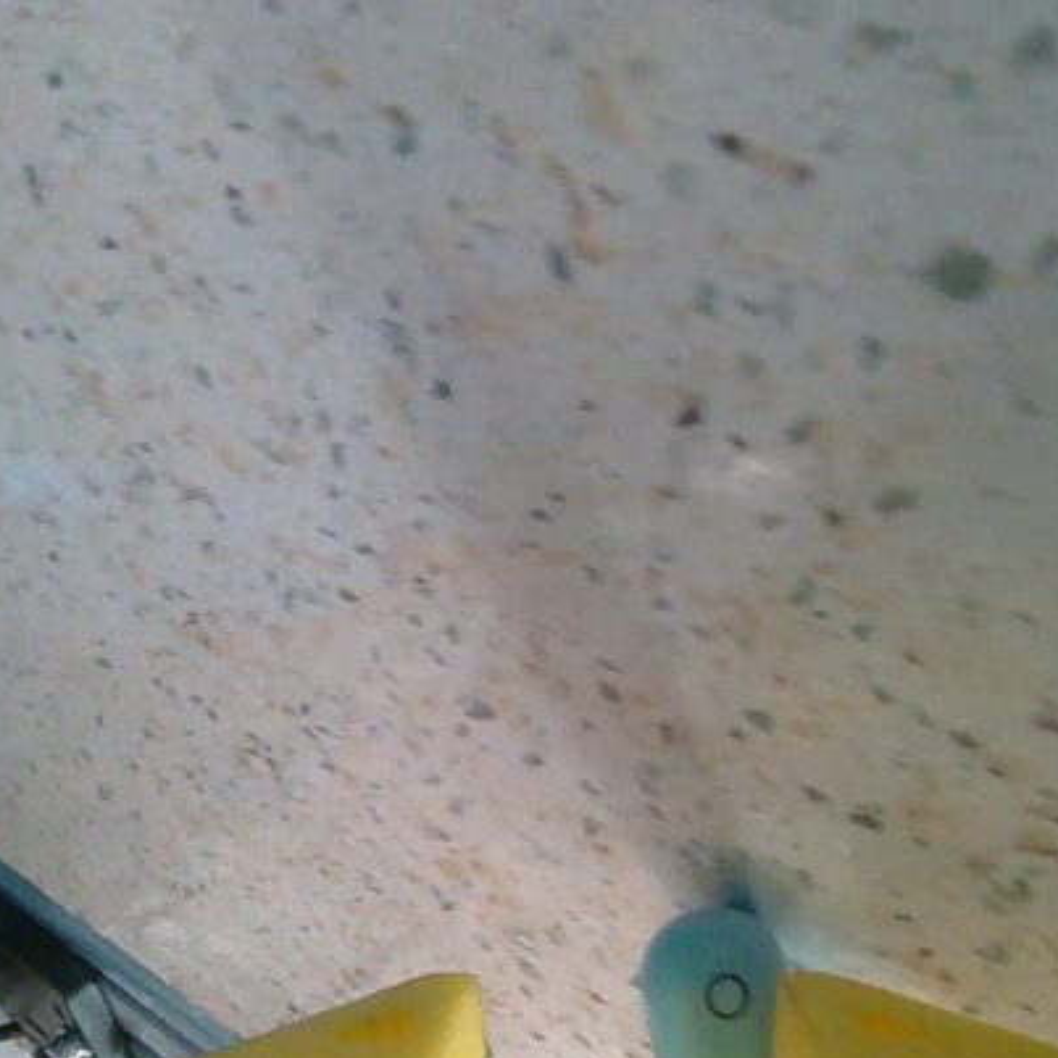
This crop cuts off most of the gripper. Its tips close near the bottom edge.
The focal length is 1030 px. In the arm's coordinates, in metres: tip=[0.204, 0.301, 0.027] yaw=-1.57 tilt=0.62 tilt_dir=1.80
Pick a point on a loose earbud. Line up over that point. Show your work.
Loose earbud: at (714, 1022)
Going straight down, the gripper lands at: (705, 925)
Offset right in the picture ≈ 0.004 m
Offset up in the picture ≈ -0.007 m
Picture right, in the arm's axes = (cos(yaw), sin(yaw)) = (cos(-1.57), sin(-1.57)) = (0.001, -1.000)
Picture up, in the arm's axes = (-sin(yaw), cos(yaw)) = (1.000, 0.001)
Move = offset right · picture right + offset up · picture up = 0.004 · (0.001, -1.000) + (-0.007) · (1.000, 0.001) = (-0.007, -0.004) m
Goal = tip + move = (0.204, 0.301) + (-0.007, -0.004) = (0.197, 0.297) m
Distance to move = √((-0.007)² + (-0.004)²) = 0.008 m
Lined up before moving (within 0.02 m)? 0.008 < 0.02, so yes
